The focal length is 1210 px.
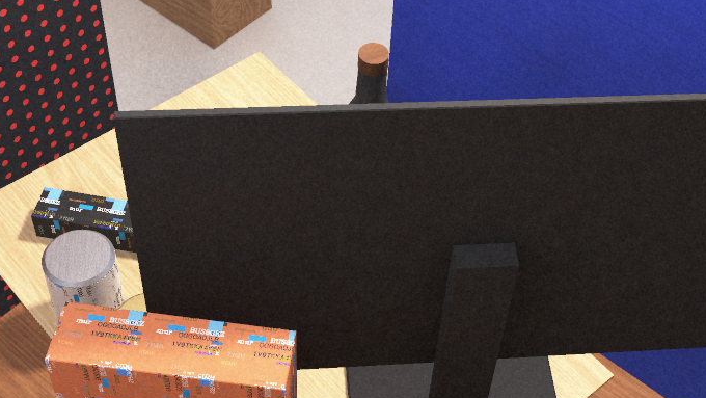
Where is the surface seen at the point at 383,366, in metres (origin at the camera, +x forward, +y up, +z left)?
(1.289, -0.178, -0.033)

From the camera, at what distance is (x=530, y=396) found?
1271 mm

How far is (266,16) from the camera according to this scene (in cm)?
281.7

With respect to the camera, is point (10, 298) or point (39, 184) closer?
point (39, 184)

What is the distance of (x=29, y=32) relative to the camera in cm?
157.2

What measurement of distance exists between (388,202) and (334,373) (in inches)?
13.65

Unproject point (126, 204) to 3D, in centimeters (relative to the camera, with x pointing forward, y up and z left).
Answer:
(138.1, -0.6, 25.8)

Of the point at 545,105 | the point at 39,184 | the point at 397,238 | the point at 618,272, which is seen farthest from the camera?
the point at 39,184

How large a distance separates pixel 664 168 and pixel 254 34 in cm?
187.6

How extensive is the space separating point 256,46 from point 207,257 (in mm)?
1757

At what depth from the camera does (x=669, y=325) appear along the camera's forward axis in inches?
46.88

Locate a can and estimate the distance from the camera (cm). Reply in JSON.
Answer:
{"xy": [82, 270], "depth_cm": 123.3}

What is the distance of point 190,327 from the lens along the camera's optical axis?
983 mm

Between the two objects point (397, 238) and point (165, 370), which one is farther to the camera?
point (397, 238)

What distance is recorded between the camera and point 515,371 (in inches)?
50.78

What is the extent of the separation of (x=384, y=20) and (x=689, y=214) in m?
1.838

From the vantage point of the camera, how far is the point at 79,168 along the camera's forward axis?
1461mm

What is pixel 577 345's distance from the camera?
1.206 m
